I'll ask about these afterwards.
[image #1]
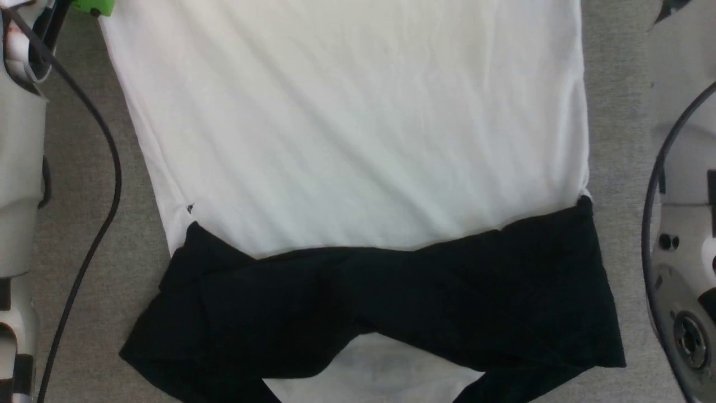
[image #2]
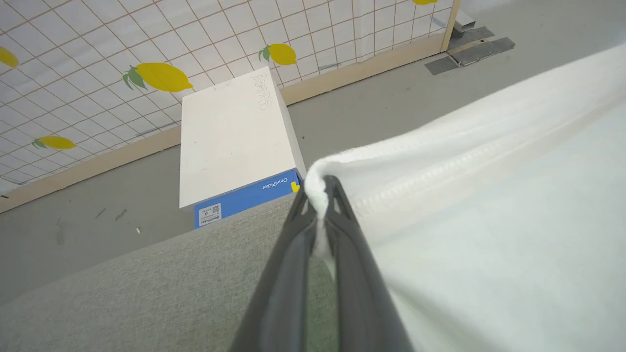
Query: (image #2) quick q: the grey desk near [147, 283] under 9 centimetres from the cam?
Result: no
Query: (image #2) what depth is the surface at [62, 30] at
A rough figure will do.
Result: Roughly 39 centimetres from the viewpoint.
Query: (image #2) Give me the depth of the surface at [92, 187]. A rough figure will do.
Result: Close to 72 centimetres.
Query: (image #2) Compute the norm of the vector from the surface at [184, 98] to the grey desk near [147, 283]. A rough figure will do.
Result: Straight line: 53 centimetres.
